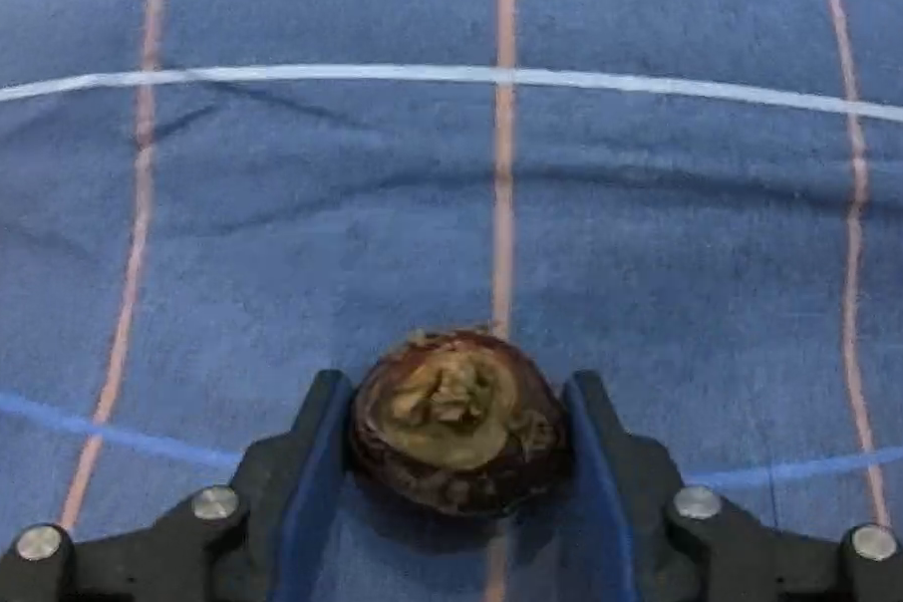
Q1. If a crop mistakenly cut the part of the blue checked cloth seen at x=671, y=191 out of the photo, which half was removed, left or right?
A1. Right.

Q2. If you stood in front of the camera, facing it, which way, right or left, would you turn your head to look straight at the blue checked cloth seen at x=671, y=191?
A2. Left.

